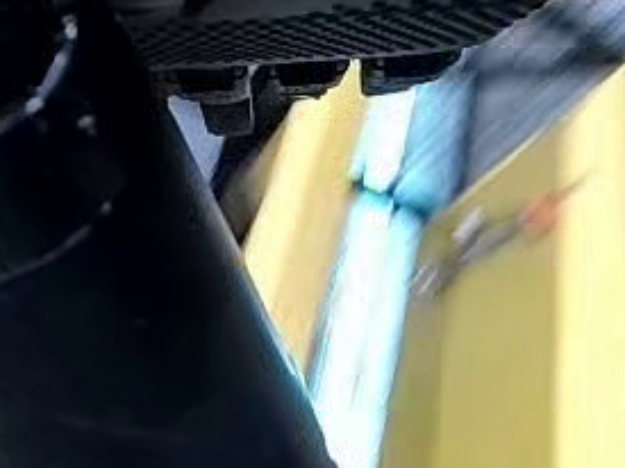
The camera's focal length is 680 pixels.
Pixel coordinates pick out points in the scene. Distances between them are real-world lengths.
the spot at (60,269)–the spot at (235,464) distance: 27 mm
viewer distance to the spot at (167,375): 61 mm
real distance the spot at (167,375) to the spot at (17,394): 13 mm
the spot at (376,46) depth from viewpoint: 74 mm
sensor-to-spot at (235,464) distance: 66 mm
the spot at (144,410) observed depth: 61 mm
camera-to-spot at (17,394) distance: 57 mm
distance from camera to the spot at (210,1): 62 mm
